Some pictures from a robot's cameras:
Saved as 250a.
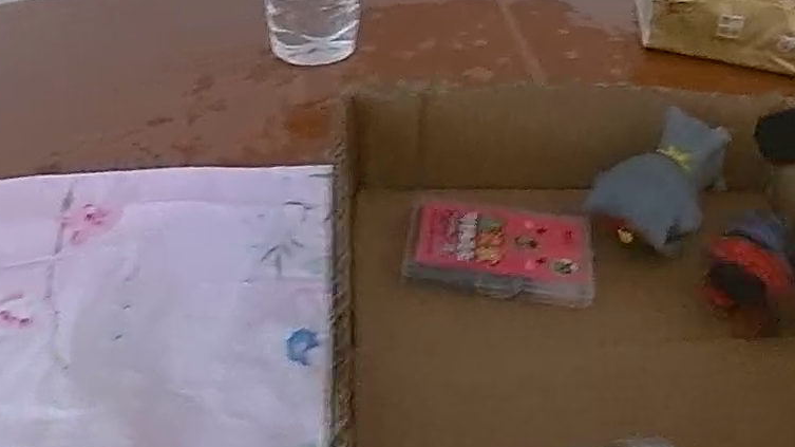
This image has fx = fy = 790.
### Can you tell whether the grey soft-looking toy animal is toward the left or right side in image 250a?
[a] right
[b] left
[a]

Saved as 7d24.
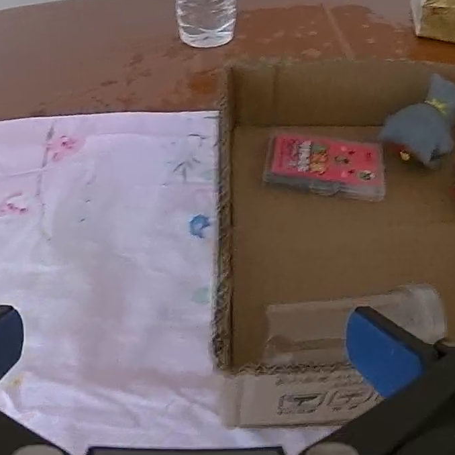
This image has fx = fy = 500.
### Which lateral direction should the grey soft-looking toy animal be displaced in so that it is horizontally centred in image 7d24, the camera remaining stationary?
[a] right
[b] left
[b]

